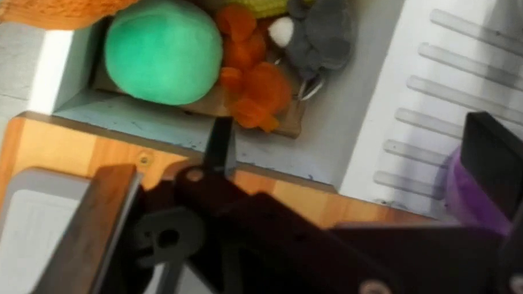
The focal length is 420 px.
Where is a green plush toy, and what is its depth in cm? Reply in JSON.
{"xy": [165, 41], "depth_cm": 22.8}
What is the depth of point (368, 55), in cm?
20.6
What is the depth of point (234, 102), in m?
0.246
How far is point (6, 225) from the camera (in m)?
0.180
